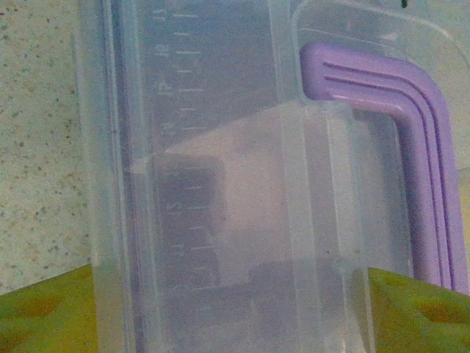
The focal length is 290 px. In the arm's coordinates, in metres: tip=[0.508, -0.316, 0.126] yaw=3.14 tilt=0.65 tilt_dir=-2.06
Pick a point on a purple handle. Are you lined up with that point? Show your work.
Purple handle: at (395, 88)
Going straight down, the gripper lands at: (186, 241)
Gap right in the picture ≈ 0.059 m
Gap up in the picture ≈ 0.068 m
Picture right, in the arm's axes = (cos(yaw), sin(yaw)) = (cos(3.14), sin(3.14)) = (-1.000, 0.002)
Picture up, in the arm's axes = (-sin(yaw), cos(yaw)) = (-0.002, -1.000)
Move = gap right × picture right + gap up × picture up = 0.059 × (-1.000, 0.002) + 0.068 × (-0.002, -1.000) = (-0.059, -0.068) m
Goal = tip + move = (0.508, -0.316) + (-0.059, -0.068) = (0.449, -0.384) m
Length of the move = √((-0.059)² + (-0.068)²) = 0.090 m
Lined up (within 0.02 m)? 0.090 ≥ 0.02, so no
